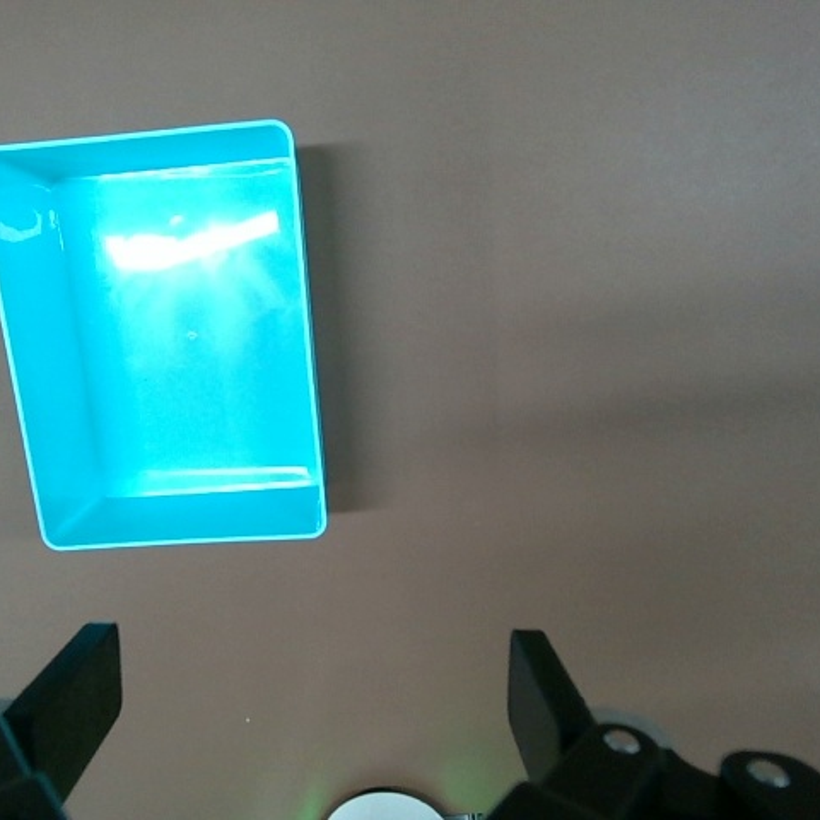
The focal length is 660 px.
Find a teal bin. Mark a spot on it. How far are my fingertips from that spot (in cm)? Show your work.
Where the fingertips would meet: pixel (315, 667), depth ≈ 16.4 cm
Teal bin: pixel (144, 251), depth ≈ 59.5 cm
Forward = object depth − fingertip depth = 59.5 − 16.4 = 43.1 cm
Right of the fingertips ≈ -18.1 cm
Down from the fingertips ≈ -21.1 cm
Total distance = √(forward² + right² + down²) = √(43.1² + (-18.1)² + (-21.1)²) = 51.3 cm
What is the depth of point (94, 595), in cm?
67.1
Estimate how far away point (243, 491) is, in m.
0.639
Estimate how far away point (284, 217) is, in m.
0.584
